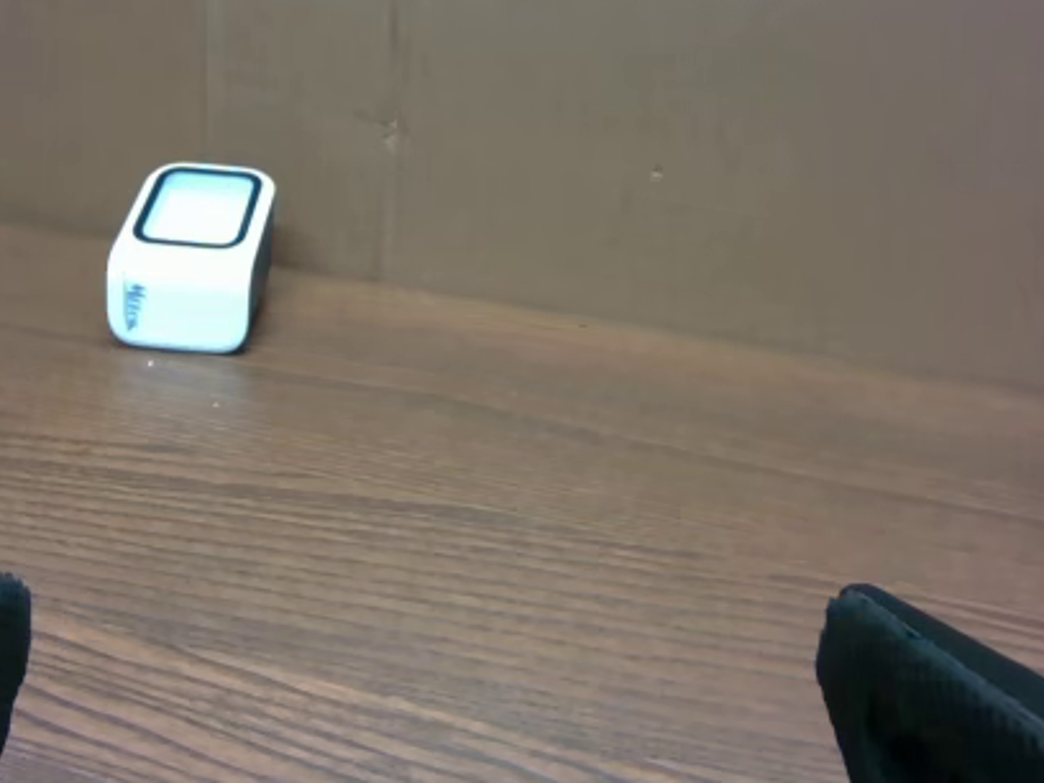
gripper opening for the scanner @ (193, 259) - 9cm
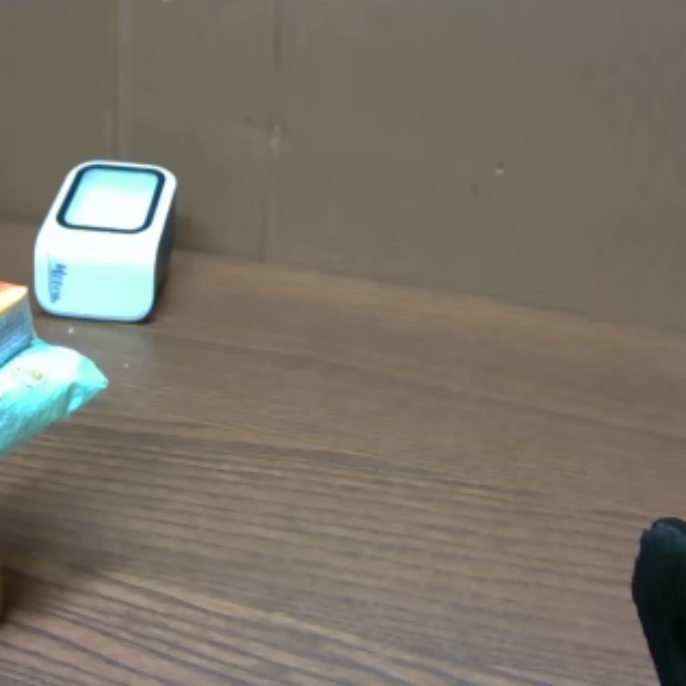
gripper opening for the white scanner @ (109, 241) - 9cm
